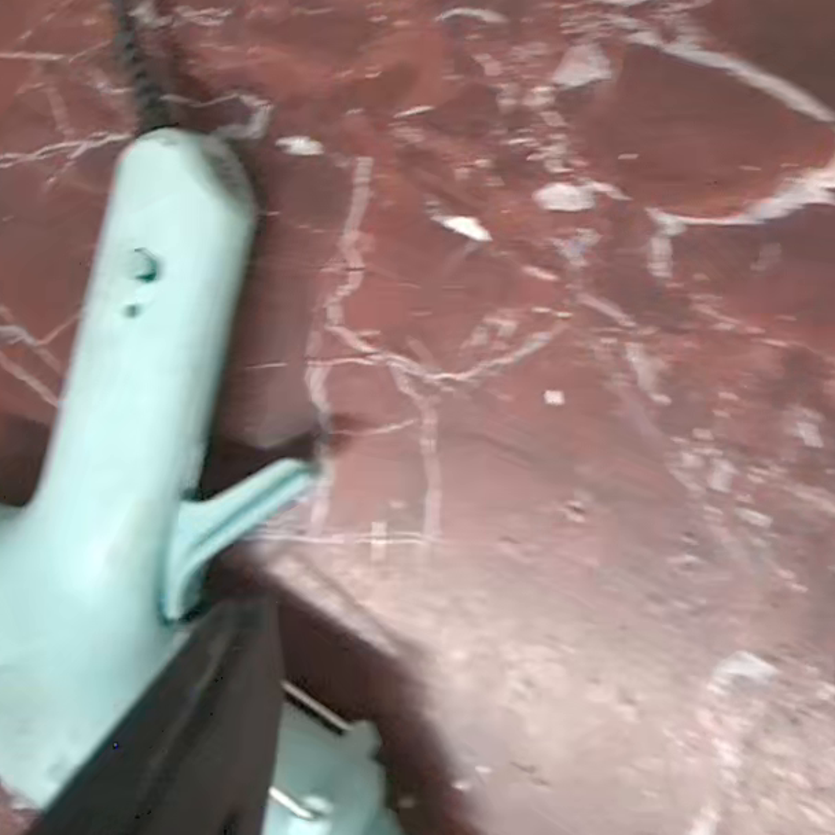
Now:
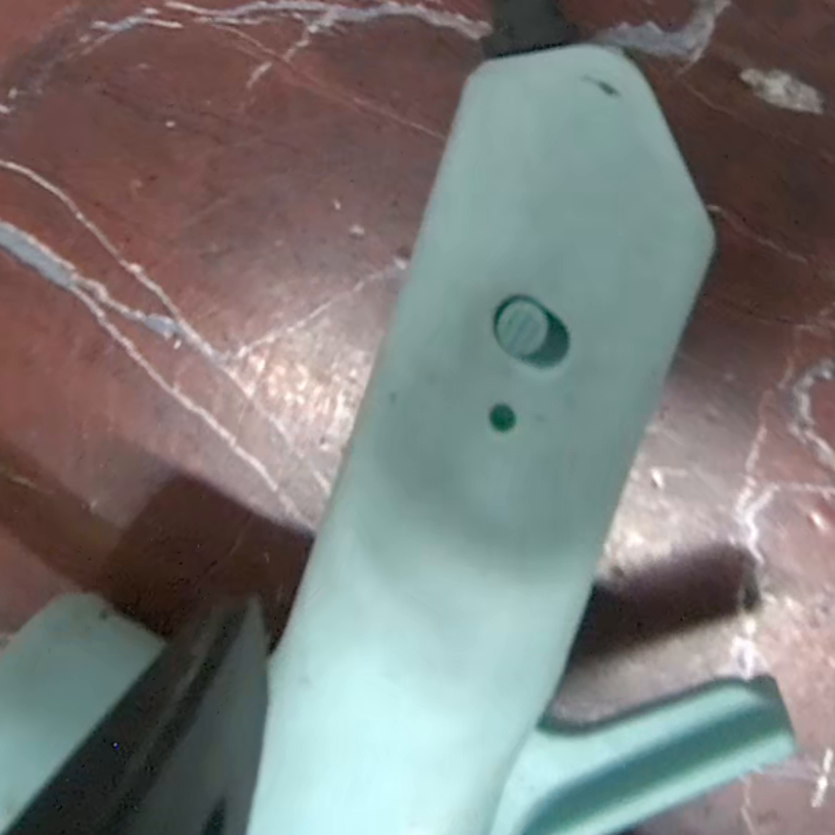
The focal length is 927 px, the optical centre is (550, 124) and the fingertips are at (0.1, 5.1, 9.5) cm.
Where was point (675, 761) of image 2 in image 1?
[255, 502]
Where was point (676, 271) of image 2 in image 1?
[212, 228]
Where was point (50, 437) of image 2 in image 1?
out of view
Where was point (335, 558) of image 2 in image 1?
[65, 407]
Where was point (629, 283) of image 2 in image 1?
[187, 231]
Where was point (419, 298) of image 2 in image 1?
[98, 263]
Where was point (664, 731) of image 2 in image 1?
[251, 489]
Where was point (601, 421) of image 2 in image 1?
[181, 305]
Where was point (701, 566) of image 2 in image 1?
[296, 421]
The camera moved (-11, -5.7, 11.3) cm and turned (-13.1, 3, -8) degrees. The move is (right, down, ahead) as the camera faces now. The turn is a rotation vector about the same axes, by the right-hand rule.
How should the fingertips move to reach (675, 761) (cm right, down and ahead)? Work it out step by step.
In image 1: (255, 502)
Lens distortion: small
Without the rotation = (255, 502) rotated by (13.1, -3, 8) degrees = (186, 232)
Disparity in y = 232 - 761 = -529 px
Pixels from centre = 232 - 124 = 108 px
Depth = (focal length * move down - pixels from centre * move ahead) / disparity = (927 * (-5.7) - 108 * 11.3) / (-529) = (-5283.9 - 1220.4) / (-529) = -6504.3 / (-529) = 12.3 cm
Right of the camera: about 1.7 cm
Down from the camera: about 7.9 cm
Offset = (right, down, depth) - fingertips = (1.7, 7.9, 12.3) - (0.1, 5.1, 9.5) = (1.6, 2.8, 2.8) cm
Would closing now pinch that exact spot? no
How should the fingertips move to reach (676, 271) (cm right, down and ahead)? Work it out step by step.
In image 1: (212, 228)
Lens distortion: small
Without the rotation = (212, 228) rotated by (13.1, -3, 8) degrees = (157, -37)
Disparity in x = 157 - 676 = -519 px
Pixels from centre = 157 - 550 = -393 px
Depth = (focal length * move right - pixels from centre * move ahead) / disparity = (927 * (-11) - (-393) * 11.3) / (-519) = (-10197 - (-4440.9)) / (-519) = -5756.1 / (-519) = 11.1 cm
Right of the camera: about 1.5 cm
Down from the camera: about 1.6 cm
Offset = (right, down, depth) - fingertips = (1.5, 1.6, 11.1) - (0.1, 5.1, 9.5) = (1.4, -3.5, 1.6) cm
Would closing now pinch that exact spot? no
